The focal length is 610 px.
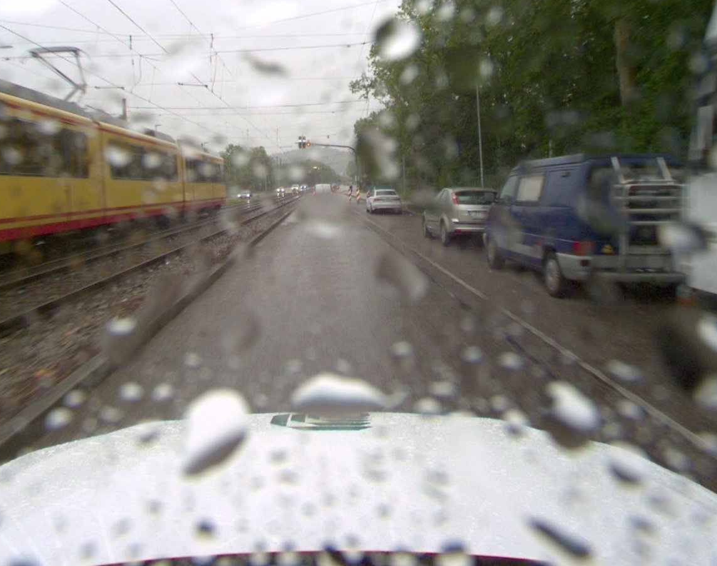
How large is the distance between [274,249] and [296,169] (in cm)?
4417

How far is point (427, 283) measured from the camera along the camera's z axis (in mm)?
9836

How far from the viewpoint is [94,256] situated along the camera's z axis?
12.7 metres

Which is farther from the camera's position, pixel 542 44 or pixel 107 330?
pixel 542 44

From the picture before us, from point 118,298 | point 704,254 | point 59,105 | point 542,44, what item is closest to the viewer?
point 704,254

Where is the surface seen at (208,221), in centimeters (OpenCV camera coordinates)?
(-734, -297, 2878)

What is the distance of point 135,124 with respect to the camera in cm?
1960

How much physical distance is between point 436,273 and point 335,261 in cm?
240

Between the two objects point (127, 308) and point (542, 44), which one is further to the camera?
point (542, 44)

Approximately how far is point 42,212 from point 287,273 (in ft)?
19.5

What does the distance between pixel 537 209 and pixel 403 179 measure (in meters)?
65.0

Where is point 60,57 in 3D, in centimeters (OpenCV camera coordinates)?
(-880, -647, 1640)

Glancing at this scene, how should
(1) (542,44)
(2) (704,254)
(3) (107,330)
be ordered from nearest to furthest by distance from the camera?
(2) (704,254) → (3) (107,330) → (1) (542,44)

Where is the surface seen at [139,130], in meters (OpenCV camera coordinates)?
(-7.64, -5.19, 19.99)

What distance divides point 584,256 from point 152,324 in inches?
197

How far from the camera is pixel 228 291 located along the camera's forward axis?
29.5ft

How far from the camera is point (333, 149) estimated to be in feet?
189

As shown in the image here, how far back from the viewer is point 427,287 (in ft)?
30.4

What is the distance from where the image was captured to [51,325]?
22.2 feet

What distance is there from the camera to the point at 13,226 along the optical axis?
11361mm

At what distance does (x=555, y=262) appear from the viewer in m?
8.46

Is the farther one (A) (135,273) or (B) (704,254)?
(A) (135,273)

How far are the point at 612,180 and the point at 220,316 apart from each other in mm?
5506
